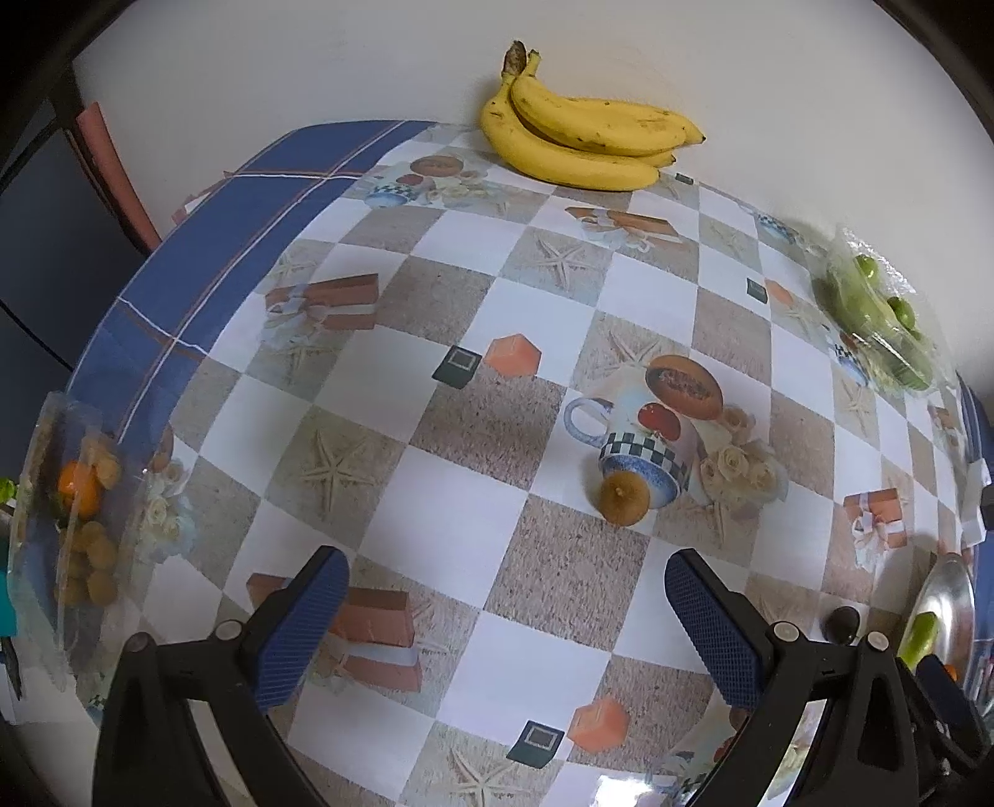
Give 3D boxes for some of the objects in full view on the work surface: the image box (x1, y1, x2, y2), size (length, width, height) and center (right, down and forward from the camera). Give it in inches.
- brown kiwi fruit: [598, 471, 650, 526]; [1.0, 0.9, 0.8]; [2.3, 1.8, 6.7] in

